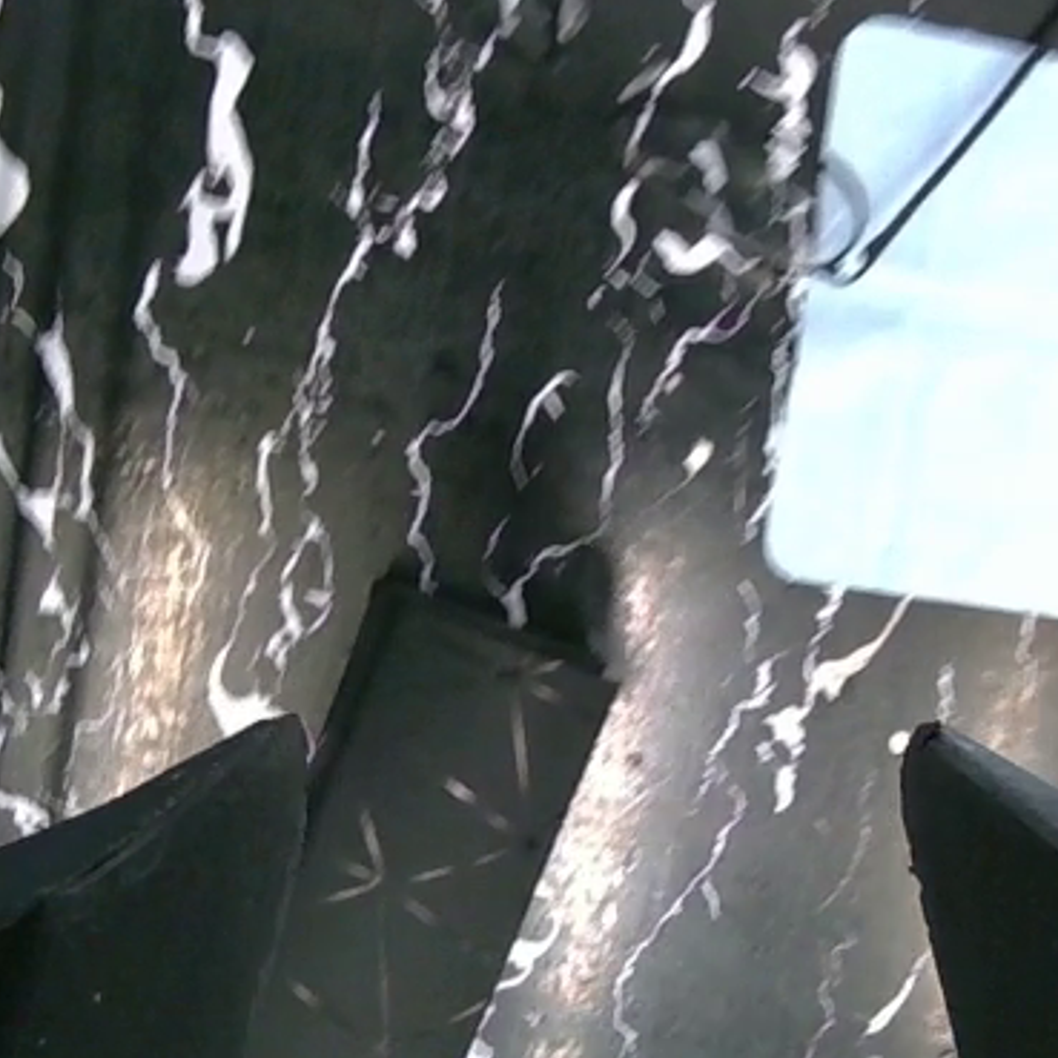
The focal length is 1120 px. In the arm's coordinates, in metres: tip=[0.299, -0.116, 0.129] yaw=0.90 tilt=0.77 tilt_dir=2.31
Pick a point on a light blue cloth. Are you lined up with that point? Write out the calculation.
Light blue cloth: at (1045, 411)
Where the gripper would land if lowered vertically: (536, 642)
Offset right in the picture ≈ 0.130 m
Offset up in the picture ≈ 0.055 m
Picture right, in the arm's axes = (cos(yaw), sin(yaw)) = (cos(0.90), sin(0.90)) = (0.622, 0.783)
Picture up, in the arm's axes = (-sin(yaw), cos(yaw)) = (-0.783, 0.622)
Move = offset right × picture right + offset up × picture up = 0.130 × (0.622, 0.783) + 0.055 × (-0.783, 0.622) = (0.038, 0.136) m
New position = tip + move = (0.299, -0.116) + (0.038, 0.136) = (0.337, 0.020) m
Length of the move = √(0.038² + 0.136²) = 0.141 m
Lined up (within 0.02 m)? 0.141 ≥ 0.02, so no
